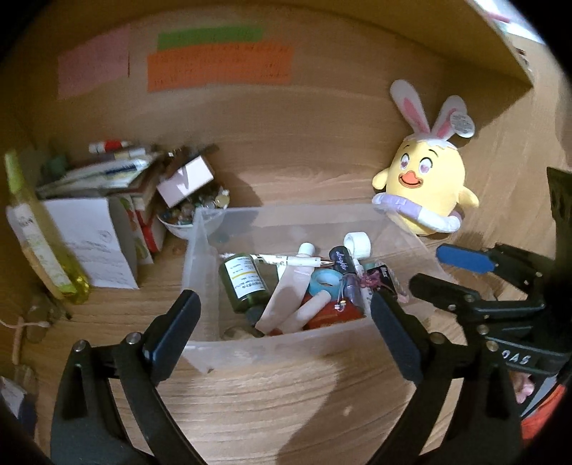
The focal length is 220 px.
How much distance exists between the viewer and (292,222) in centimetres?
27.3

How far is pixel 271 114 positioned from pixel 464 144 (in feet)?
1.180

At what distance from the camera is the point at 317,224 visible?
0.929 ft

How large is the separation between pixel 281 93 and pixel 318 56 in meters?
0.086

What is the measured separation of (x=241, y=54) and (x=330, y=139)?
202mm

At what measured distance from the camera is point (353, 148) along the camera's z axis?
367 millimetres

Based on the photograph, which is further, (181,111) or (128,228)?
(181,111)

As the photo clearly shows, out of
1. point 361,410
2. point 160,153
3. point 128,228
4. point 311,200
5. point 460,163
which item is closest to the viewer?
point 361,410

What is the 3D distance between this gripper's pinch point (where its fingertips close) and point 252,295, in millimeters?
77

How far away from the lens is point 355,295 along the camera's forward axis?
0.226m

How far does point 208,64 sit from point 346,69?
0.209 meters

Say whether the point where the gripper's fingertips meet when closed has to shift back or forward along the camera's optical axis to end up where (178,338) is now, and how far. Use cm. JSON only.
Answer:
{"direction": "back", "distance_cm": 5.2}

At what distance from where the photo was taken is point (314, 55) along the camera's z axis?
9.76 inches

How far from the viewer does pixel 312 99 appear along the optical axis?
29.5 cm

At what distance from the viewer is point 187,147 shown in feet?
0.870

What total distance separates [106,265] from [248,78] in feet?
1.026

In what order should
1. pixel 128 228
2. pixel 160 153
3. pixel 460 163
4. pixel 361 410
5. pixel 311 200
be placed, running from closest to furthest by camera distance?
pixel 361 410 < pixel 128 228 < pixel 160 153 < pixel 460 163 < pixel 311 200

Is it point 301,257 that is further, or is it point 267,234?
point 267,234

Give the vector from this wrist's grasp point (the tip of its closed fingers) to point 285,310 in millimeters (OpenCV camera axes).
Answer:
(0, 39, 66)

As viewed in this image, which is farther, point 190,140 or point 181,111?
point 190,140

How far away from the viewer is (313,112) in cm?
31.0

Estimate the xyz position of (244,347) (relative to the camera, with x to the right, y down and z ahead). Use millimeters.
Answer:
(-28, 78, 131)

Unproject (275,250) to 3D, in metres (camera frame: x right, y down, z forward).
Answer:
(-0.014, 0.026, 0.300)

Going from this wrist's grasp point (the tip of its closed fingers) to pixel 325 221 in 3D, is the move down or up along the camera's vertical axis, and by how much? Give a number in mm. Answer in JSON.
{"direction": "up", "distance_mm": 47}

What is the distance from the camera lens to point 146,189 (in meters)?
0.225

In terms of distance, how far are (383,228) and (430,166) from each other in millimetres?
131

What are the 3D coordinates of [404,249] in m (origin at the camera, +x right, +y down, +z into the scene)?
(0.156, 0.023, 0.258)
